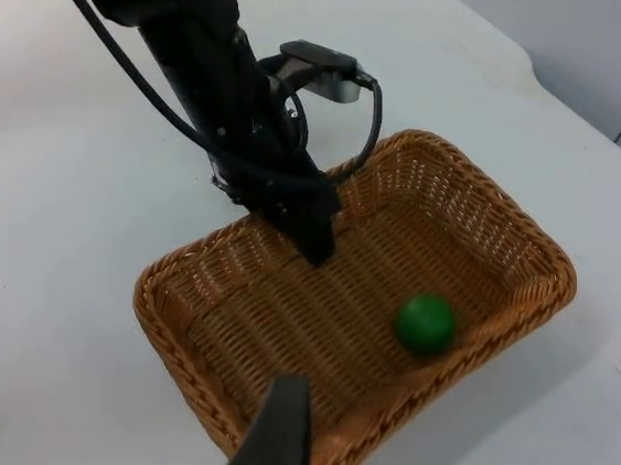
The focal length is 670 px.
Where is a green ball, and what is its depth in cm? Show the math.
Location: (425, 324)
Edge pixels: (425, 294), (425, 354)
Size in pixels = 354 − 294 = 60 px
Actual size ≈ 4.4 cm
Distance = focal length × actual size ÷ size in pixels = 670 × 4.4 ÷ 60 = 49.1 cm
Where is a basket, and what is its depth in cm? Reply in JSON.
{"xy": [233, 309], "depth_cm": 52.5}
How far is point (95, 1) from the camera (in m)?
0.374
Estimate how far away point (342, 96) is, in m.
0.503
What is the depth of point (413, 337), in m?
0.496
